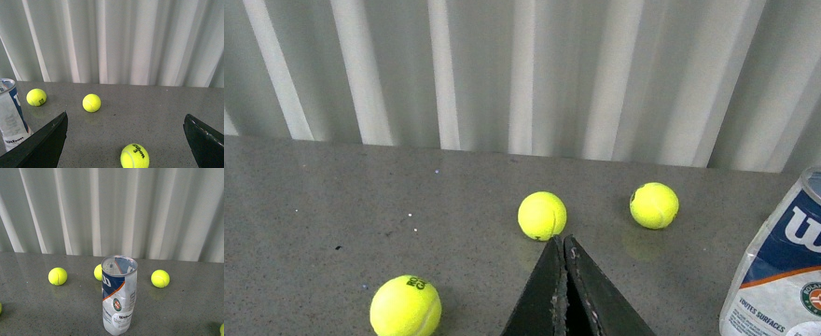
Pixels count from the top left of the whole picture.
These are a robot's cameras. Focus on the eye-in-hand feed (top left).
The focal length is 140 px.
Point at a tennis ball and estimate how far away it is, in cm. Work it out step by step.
Position in the image: (134, 156)
Endpoints: (121, 155), (148, 155)
Size in pixels = 148 - 121 = 27 px
True size ≈ 6.5 cm
Depth = focal length · true size / size in pixels = 140 · 6.5 / 27 = 33.7 cm
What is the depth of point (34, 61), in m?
0.724
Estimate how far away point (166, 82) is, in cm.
72.2
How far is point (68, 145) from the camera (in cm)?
40.5
